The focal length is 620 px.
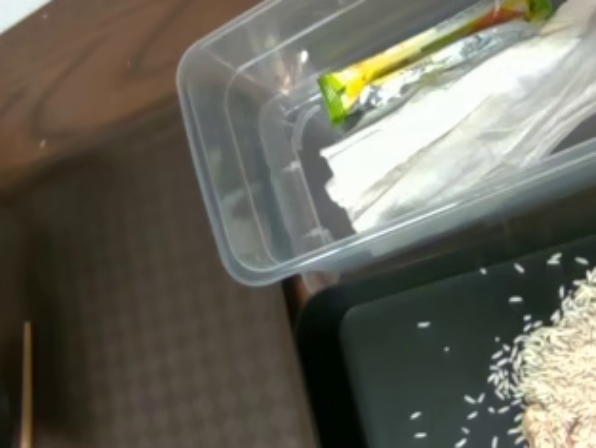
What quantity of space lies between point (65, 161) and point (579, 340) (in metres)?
0.384

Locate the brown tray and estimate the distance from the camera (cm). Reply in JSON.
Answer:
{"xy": [160, 340], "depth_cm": 42.2}

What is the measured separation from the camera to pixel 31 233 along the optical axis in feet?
1.613

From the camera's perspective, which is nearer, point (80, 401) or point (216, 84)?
point (216, 84)

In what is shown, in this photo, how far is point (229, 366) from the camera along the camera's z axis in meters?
0.396

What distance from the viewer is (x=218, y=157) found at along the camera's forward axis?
1.015 feet

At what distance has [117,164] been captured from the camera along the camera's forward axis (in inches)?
18.21

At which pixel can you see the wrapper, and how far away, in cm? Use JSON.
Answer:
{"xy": [437, 40], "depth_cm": 33.8}

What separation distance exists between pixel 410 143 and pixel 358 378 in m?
0.138

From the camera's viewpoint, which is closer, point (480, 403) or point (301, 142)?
point (480, 403)

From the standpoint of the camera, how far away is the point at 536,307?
325 millimetres

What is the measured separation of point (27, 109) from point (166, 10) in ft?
0.499

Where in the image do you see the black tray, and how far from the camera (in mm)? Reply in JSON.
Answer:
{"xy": [408, 378], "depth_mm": 350}

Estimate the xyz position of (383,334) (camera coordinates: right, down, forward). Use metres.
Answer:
(0.050, 0.064, 0.360)

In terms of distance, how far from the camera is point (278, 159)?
0.387 meters

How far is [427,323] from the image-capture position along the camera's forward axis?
349 millimetres

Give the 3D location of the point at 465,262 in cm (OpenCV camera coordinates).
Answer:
(9.3, 2.1, 34.3)

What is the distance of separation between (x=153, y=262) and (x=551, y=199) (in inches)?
10.33

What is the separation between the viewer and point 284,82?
384mm

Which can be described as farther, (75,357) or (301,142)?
(75,357)
